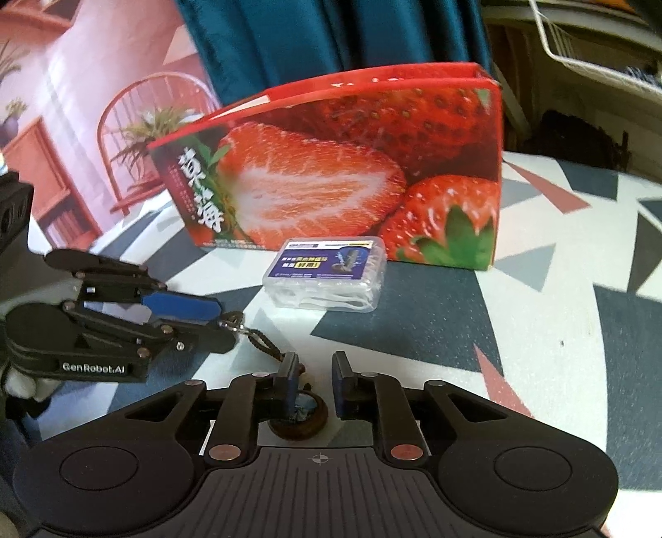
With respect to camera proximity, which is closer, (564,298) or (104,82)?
(564,298)

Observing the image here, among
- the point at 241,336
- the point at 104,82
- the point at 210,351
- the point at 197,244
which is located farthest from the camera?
the point at 104,82

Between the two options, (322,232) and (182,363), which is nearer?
(182,363)

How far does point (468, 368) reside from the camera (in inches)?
5.82

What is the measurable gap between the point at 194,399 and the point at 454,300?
0.17 meters

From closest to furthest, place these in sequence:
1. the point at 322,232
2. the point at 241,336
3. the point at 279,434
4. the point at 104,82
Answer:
the point at 279,434, the point at 241,336, the point at 322,232, the point at 104,82

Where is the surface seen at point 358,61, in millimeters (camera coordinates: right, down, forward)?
(65, -351, 379)

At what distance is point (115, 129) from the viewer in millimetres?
716

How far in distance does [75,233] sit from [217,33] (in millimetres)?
810

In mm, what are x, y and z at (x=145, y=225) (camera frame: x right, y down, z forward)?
(-284, -107, 454)

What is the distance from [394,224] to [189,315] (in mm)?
157

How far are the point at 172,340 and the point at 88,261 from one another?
0.341 ft

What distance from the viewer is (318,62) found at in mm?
379

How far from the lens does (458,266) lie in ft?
0.66

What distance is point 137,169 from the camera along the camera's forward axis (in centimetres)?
82.1

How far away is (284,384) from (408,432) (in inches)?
1.84

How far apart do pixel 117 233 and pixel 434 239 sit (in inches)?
20.96

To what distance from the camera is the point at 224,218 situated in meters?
0.27

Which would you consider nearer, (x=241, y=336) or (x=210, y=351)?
(x=210, y=351)

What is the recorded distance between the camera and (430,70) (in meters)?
0.27

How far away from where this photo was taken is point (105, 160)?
751 millimetres

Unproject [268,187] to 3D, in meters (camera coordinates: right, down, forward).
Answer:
(-0.036, -0.078, 0.226)

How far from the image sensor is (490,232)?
0.17m
